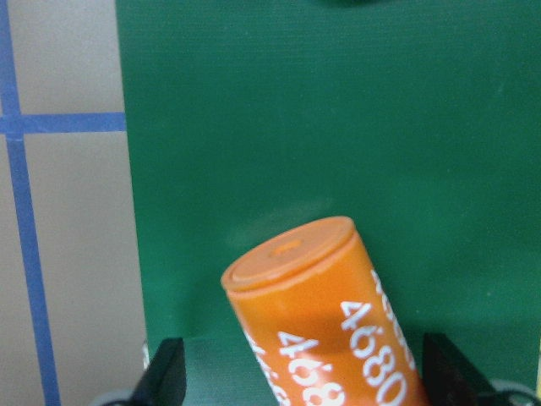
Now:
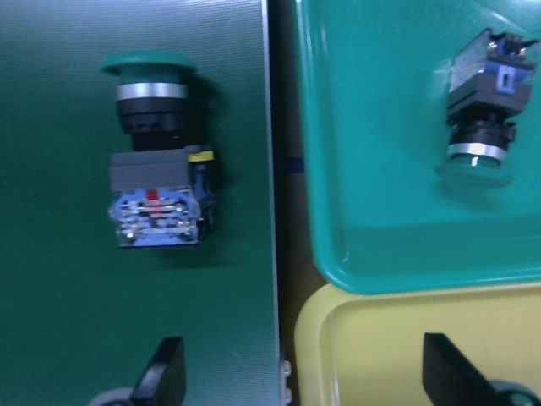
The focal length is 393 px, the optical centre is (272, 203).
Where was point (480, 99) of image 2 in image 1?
out of view
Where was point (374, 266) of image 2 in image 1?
out of view
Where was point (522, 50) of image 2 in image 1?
out of view
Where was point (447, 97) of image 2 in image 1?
out of view
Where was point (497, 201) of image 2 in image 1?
out of view
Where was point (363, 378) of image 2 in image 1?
out of view
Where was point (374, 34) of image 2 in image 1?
out of view
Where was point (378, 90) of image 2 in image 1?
out of view
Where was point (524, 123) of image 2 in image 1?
out of view
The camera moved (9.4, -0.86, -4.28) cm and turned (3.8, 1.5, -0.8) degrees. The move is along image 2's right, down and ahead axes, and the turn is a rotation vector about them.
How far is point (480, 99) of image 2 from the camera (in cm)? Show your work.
Same point in image 1: out of view, so can't triangulate
Estimated depth ≈ 20.4 cm
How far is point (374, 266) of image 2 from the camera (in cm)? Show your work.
Same point in image 1: out of view, so can't triangulate
Estimated depth ≈ 23.0 cm
